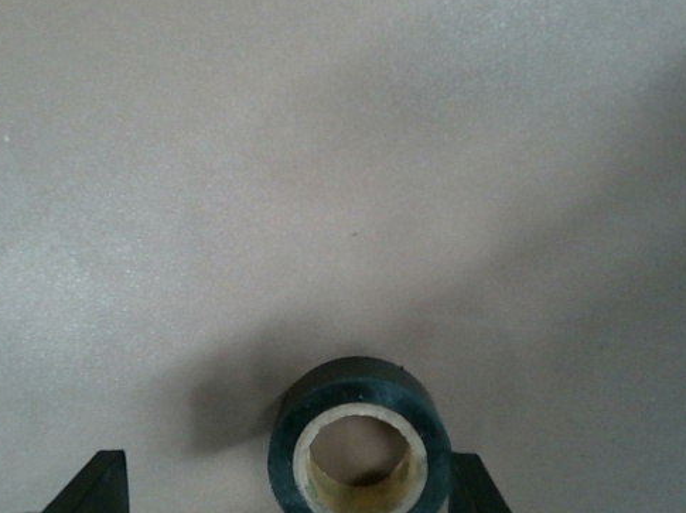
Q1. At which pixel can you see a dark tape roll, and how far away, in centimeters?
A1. column 358, row 452, 16.4 cm

